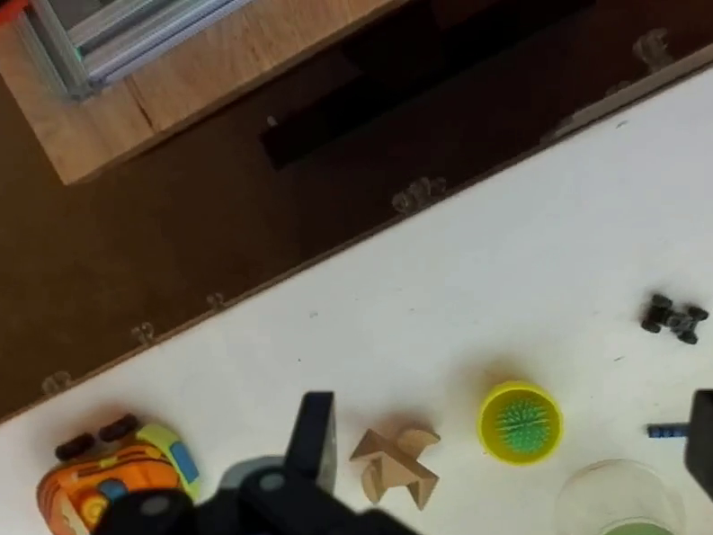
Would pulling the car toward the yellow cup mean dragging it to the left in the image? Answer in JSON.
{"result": "no"}
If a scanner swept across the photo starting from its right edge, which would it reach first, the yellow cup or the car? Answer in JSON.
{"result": "the yellow cup"}
